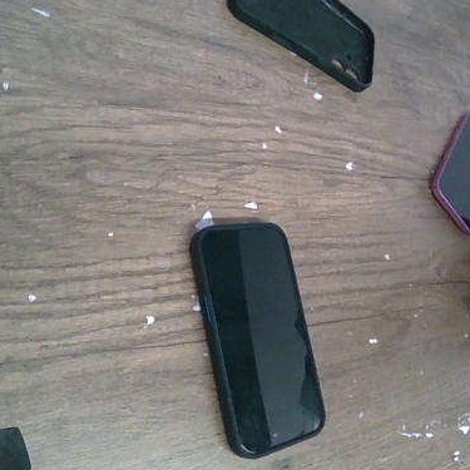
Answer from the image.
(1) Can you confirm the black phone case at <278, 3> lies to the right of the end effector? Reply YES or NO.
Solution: YES
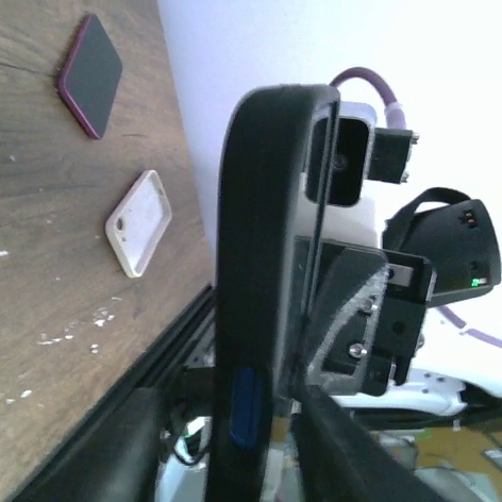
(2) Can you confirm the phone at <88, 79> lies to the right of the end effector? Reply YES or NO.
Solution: NO
